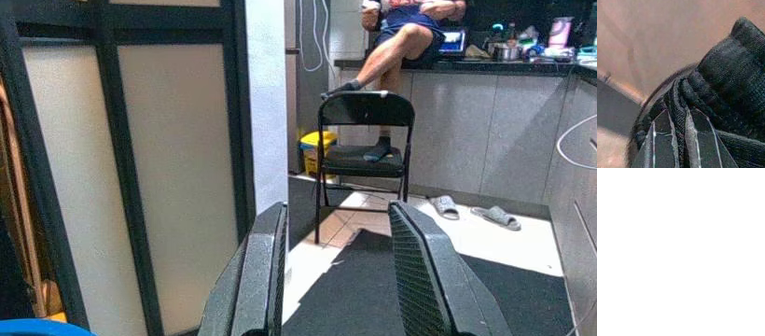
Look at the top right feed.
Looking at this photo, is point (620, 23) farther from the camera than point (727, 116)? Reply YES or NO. YES.
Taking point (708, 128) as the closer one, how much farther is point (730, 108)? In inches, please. About 1.1 inches.
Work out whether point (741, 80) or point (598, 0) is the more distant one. Point (598, 0).
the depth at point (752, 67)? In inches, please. About 4.9 inches.
